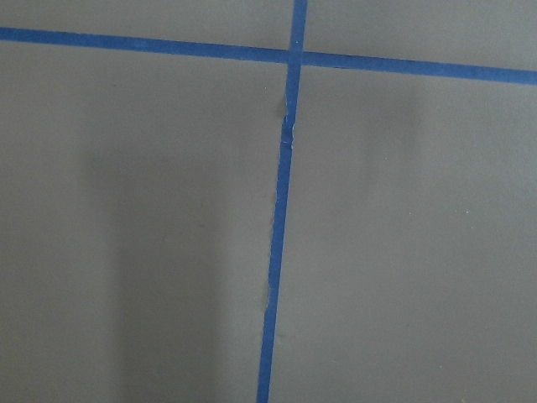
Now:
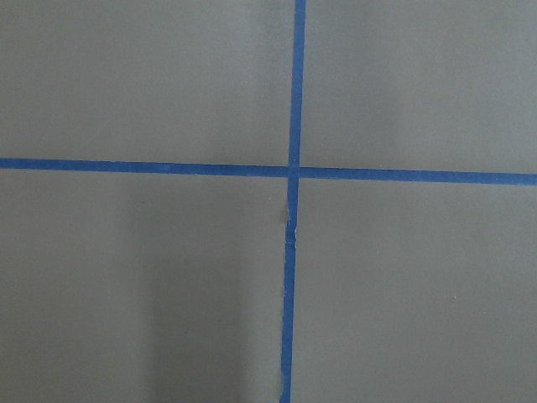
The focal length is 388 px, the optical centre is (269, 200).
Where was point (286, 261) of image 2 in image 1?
[280, 163]
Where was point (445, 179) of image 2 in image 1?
[473, 75]
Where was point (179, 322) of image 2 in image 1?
[157, 226]
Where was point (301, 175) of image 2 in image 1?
[304, 61]
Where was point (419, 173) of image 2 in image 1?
[444, 66]
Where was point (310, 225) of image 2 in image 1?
[310, 122]
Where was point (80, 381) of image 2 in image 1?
[47, 285]
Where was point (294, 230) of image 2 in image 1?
[291, 127]
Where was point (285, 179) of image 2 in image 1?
[285, 65]
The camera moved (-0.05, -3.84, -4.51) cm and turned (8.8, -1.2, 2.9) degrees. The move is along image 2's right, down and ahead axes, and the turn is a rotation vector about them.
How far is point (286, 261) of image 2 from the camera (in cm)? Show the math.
Match in image 1: (280, 163)
Lens distortion: small
With the camera's turn undone = (280, 163) rotated by (-8.8, 1.2, -2.9) degrees = (288, 222)
Disparity in y = 222 - 261 = -39 px
Pixels from centre = 222 - 200 = 22 px
Depth = (focal length · move down - pixels from centre · move ahead) / disparity = (388 · (-3.84) - 22 · (-4.51)) / (-39) = (-1489.92 - (-99.22)) / (-39) = -1390.7 / (-39) = 35.7 cm
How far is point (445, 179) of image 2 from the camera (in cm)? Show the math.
Match in image 1: (473, 75)
Lens distortion: small
With the camera's turn undone = (473, 75) rotated by (-8.8, 1.2, -2.9) degrees = (470, 127)
Disparity in y = 127 - 179 = -52 px
Pixels from centre = 127 - 200 = -73 px
Depth = (focal length · move down - pixels from centre · move ahead) / disparity = (388 · (-3.84) - (-73) · (-4.51)) / (-52) = (-1489.92 - 329.23) / (-52) = -1819.15 / (-52) = 35.0 cm
